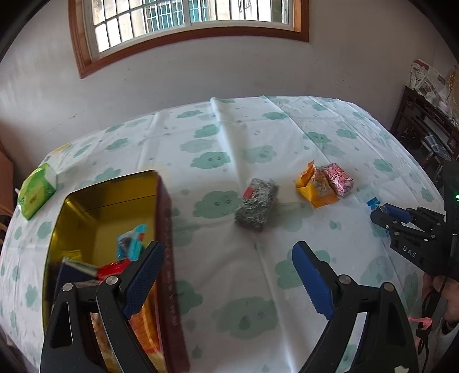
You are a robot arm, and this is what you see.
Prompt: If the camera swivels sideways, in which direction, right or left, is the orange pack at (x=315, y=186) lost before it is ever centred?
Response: left

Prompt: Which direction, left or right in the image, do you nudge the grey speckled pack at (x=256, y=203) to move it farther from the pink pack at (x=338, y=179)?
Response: left

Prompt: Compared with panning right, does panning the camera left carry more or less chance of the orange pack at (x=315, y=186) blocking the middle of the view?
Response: less

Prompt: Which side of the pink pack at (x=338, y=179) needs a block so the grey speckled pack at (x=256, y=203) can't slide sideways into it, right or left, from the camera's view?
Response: left

